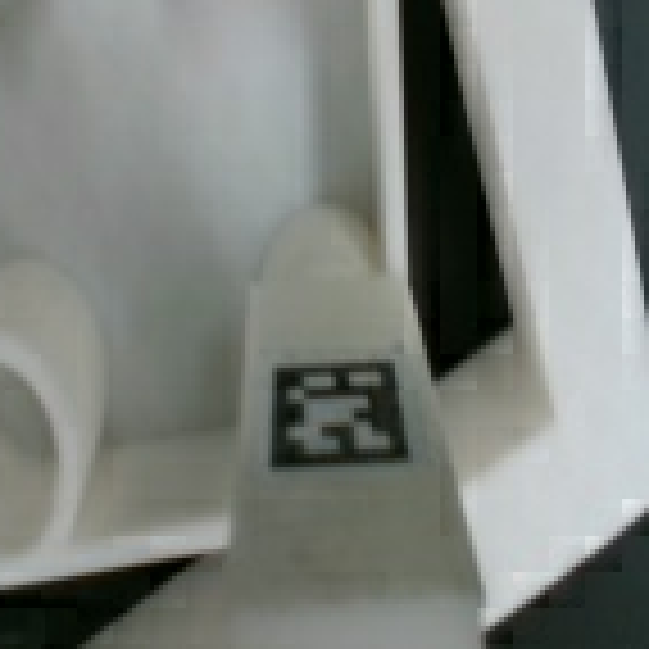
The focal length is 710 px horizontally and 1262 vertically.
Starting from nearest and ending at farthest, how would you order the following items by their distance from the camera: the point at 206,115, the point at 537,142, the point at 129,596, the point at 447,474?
the point at 447,474
the point at 537,142
the point at 206,115
the point at 129,596

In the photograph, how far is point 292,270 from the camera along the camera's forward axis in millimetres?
159

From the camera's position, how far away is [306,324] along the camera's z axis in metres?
0.130

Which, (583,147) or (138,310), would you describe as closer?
(583,147)

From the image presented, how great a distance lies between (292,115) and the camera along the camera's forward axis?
16.1cm

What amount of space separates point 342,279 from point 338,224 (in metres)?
0.022

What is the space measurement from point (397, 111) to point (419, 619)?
0.064 metres

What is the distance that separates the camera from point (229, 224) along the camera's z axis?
0.166 m

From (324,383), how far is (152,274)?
66mm

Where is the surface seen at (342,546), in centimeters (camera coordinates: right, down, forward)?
(0.2, 1.6, 9.2)

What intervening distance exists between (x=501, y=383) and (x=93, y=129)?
98mm

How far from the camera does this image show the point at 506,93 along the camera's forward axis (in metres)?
0.136

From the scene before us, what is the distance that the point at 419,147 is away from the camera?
6.52 inches

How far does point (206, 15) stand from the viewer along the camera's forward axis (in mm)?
156

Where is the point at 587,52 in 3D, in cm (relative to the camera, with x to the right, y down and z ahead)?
(4.9, -2.8, 13.5)

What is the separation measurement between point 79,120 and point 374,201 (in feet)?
0.221

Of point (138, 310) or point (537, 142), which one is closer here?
point (537, 142)

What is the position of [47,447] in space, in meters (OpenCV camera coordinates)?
(-0.065, 0.016, 0.168)

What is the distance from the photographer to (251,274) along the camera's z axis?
0.169m

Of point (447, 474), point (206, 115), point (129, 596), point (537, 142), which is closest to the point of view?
point (447, 474)

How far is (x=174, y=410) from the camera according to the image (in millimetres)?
174

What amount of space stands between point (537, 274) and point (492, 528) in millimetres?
33
